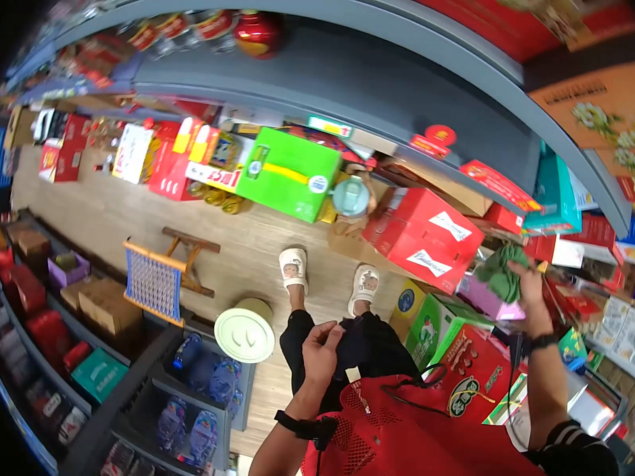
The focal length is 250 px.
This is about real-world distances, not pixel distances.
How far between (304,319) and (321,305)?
0.235m

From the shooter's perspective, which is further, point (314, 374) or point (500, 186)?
point (500, 186)

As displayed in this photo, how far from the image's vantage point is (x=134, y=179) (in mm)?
701

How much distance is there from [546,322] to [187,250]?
1250 millimetres

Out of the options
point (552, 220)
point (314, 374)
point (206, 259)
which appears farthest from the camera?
point (206, 259)

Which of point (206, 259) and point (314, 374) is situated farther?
point (206, 259)

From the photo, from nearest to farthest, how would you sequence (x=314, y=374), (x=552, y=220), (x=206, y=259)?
(x=314, y=374), (x=552, y=220), (x=206, y=259)

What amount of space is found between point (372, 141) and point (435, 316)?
0.620 meters

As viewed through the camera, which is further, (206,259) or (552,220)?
(206,259)

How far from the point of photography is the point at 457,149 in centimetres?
46.7

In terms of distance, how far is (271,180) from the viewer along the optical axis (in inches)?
21.35

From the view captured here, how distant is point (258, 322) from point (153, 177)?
0.686m

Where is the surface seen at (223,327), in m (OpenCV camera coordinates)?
(-0.374, 0.348, 0.871)

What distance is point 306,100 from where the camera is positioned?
45.3cm

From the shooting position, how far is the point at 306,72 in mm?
423

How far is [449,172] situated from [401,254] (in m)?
0.239

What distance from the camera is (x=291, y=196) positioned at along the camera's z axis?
54.3cm

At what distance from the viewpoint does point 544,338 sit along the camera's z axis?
10.32 inches

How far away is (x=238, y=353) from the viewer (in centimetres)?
87.9

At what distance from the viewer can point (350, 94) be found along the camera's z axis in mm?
434

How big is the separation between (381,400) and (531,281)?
1.169ft

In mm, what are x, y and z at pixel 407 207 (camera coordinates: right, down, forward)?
(205, -70, 532)

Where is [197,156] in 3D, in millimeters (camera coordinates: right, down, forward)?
(-296, -196, 524)
